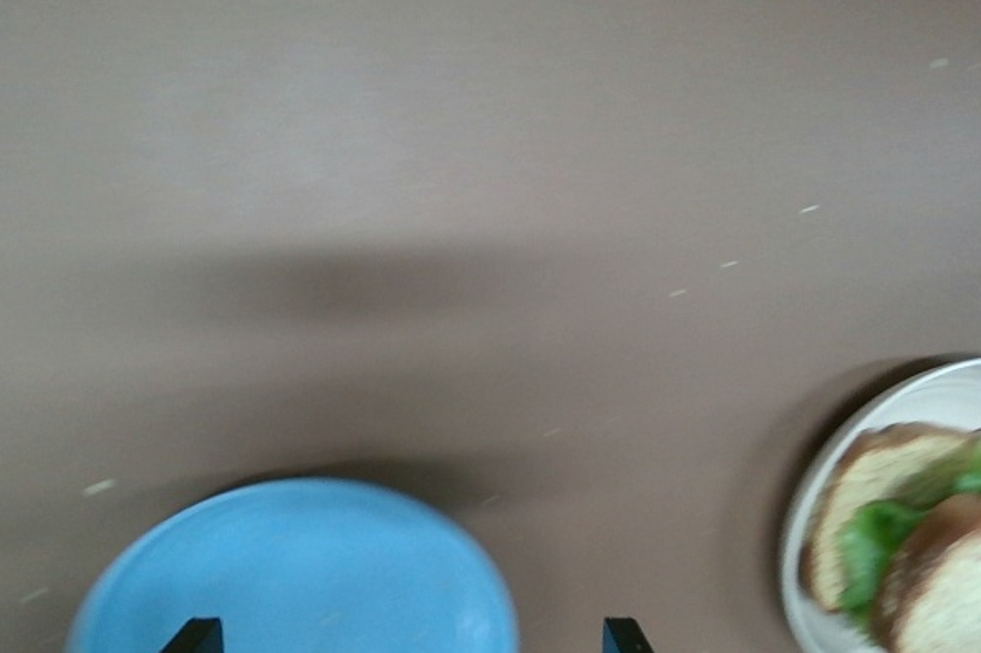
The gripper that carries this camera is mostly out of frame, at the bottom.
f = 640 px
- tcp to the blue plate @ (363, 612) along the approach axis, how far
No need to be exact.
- 6 inches
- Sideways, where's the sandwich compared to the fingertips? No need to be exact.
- right: 9 inches
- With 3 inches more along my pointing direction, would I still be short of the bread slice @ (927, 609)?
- yes
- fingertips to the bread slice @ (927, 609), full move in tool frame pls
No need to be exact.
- right: 9 inches / down: 2 inches / forward: 6 inches
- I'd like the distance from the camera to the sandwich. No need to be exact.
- 13 inches
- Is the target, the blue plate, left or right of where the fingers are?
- left
